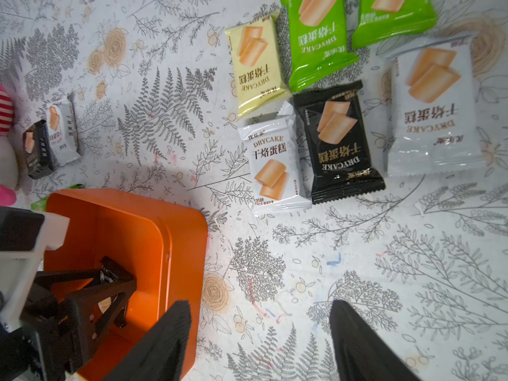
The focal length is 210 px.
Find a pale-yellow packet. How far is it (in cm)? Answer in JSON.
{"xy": [261, 86], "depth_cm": 19.0}
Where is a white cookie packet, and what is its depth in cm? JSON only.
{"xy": [435, 144], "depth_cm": 14.7}
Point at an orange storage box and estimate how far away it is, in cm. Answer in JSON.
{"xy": [149, 233], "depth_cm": 26.4}
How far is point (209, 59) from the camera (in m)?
0.23
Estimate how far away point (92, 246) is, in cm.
29.7
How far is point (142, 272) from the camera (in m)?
0.27
